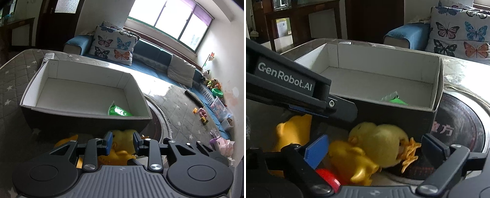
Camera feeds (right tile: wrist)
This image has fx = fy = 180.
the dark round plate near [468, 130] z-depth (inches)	10.5
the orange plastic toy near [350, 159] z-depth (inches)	7.7
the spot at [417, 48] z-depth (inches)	54.6
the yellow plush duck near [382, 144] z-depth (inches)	7.9
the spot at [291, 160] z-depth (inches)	3.1
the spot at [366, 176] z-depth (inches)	7.4
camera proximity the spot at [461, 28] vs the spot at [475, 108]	spot at [475, 108]
